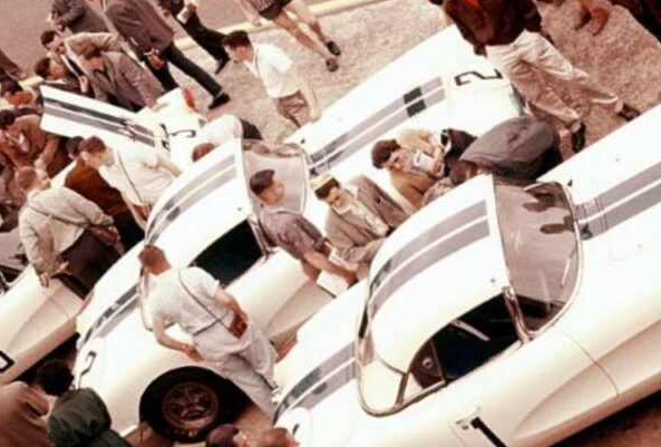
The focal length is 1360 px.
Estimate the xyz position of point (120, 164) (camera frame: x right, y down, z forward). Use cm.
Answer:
(-174, -49, 1134)

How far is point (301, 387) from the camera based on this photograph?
8.86 m

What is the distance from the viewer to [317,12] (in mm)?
13998

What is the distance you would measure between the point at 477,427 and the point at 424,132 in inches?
104

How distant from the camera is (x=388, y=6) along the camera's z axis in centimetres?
1350

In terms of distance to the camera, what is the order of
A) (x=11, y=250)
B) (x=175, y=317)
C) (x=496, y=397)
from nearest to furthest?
1. (x=496, y=397)
2. (x=175, y=317)
3. (x=11, y=250)

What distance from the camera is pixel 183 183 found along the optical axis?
422 inches

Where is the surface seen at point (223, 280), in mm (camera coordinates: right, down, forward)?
(-785, 417, 10002)

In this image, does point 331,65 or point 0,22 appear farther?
point 0,22

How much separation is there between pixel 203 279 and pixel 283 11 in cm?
440

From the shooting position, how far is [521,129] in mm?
9411

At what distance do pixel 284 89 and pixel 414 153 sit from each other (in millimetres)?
2385

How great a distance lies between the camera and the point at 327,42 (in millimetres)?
13211

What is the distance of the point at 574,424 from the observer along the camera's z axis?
7.88m

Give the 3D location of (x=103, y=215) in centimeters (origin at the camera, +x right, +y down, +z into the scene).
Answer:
(-191, -7, 1145)

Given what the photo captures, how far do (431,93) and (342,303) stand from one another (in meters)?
2.01

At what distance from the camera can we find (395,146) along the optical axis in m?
9.38

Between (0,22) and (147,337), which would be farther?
(0,22)

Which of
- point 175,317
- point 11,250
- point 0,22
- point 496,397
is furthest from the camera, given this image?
point 0,22

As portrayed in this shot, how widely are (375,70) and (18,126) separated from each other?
3351 millimetres

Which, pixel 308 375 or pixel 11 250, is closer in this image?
pixel 308 375

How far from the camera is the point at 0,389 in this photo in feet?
30.5

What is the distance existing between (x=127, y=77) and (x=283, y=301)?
3.91 m
